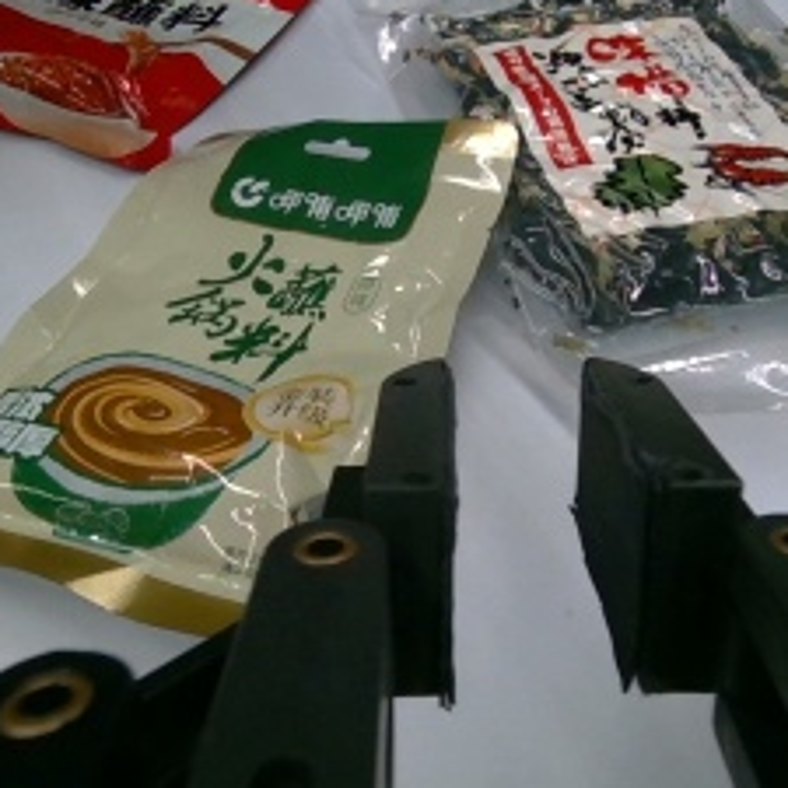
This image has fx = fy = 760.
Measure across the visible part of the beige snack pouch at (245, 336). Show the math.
True span ≈ 18.0 cm
Edges: (25, 570), (448, 122)
Span in the image = √((448 - 25)² + (570 - 122)²) = 616 px
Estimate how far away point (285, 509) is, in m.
0.179
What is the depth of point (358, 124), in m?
0.264
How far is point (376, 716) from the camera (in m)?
0.051
